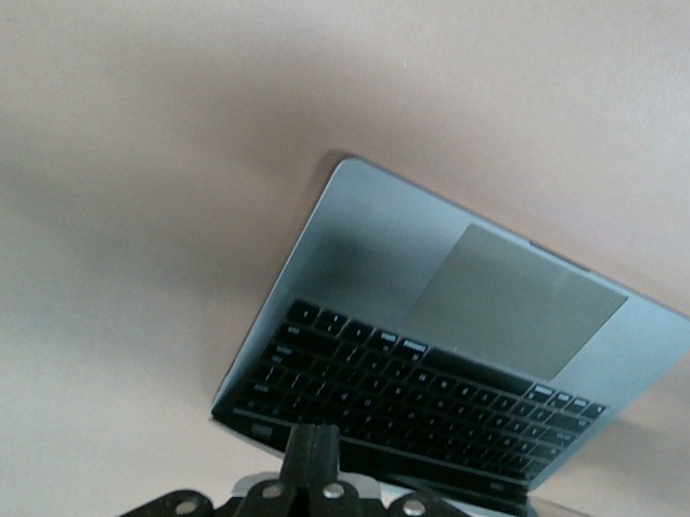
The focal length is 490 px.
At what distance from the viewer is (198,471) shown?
36.8cm

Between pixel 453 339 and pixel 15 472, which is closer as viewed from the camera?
pixel 453 339

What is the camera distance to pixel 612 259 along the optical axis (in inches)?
12.23

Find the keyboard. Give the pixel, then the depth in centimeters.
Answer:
(422,396), 34.8 centimeters

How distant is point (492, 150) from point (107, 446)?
0.33m

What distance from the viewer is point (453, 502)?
376 mm

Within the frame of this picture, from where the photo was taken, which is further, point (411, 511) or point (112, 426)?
point (112, 426)

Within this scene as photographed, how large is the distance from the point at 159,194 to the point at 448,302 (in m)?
0.18

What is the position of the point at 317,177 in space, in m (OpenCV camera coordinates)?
(-0.015, -0.043, 0.259)

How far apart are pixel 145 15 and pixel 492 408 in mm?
334

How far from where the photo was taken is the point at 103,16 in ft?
0.69

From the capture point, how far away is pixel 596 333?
1.109 ft

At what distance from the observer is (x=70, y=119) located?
0.23 metres

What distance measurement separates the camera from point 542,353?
34.1 cm

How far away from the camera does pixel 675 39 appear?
24.3 centimetres

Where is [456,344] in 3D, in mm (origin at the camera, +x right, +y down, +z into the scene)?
(75, 58, 325)

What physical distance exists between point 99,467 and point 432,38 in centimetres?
36.3

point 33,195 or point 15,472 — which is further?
point 15,472
